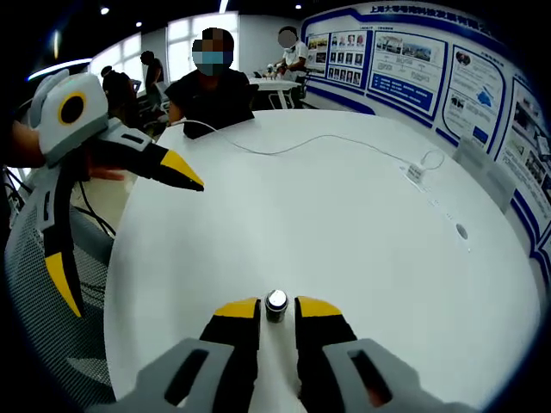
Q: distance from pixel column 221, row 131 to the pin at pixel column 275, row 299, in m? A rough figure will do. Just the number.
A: 0.49
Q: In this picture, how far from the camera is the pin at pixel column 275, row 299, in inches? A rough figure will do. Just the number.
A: 4
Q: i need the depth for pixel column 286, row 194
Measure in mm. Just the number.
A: 270
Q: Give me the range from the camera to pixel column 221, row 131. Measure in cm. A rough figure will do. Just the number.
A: 46
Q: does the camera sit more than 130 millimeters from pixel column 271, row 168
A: yes
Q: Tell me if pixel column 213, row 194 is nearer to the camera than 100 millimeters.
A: no
